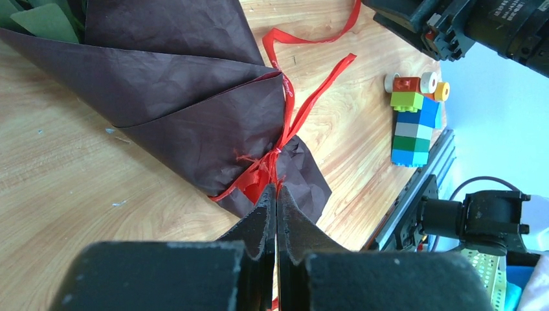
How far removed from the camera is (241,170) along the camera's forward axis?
17.8 cm

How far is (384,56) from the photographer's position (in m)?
0.40

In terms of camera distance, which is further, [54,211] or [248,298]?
[54,211]

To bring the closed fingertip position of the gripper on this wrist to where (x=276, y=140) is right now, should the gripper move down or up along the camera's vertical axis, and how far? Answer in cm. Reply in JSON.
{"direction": "up", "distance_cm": 2.9}

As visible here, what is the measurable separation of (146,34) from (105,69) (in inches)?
0.94

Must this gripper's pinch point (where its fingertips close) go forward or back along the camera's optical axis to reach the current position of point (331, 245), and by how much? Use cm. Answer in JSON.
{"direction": "back", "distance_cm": 7.6}

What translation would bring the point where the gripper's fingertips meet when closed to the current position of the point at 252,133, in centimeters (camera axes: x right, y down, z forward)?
(-1.4, -3.2, 1.5)

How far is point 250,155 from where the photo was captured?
175 millimetres

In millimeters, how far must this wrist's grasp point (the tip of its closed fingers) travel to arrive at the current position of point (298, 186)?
63

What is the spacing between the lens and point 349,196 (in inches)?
12.92

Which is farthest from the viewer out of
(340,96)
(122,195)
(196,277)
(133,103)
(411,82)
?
(411,82)

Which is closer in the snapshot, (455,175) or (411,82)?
(411,82)

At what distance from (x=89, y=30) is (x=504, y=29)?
0.868ft

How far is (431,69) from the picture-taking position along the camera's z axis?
0.55m

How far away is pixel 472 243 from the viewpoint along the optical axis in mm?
414

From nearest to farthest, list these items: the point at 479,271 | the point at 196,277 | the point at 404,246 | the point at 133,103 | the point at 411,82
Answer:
1. the point at 196,277
2. the point at 133,103
3. the point at 411,82
4. the point at 404,246
5. the point at 479,271

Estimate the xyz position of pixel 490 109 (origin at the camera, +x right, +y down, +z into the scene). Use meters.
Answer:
(0.476, -0.109, 0.624)

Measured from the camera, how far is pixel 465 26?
23.0 centimetres

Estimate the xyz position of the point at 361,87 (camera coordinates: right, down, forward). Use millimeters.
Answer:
(101, -87, 345)

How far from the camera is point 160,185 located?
0.17 m

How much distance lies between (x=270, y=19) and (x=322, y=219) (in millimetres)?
195

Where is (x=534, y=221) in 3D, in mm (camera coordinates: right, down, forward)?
(337, 84, 365)

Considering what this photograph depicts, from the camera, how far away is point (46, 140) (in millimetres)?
129

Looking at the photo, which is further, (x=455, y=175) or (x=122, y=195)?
(x=455, y=175)

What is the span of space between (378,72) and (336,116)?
125 millimetres

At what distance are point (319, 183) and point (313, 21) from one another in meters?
0.16

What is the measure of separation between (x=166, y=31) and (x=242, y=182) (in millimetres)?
95
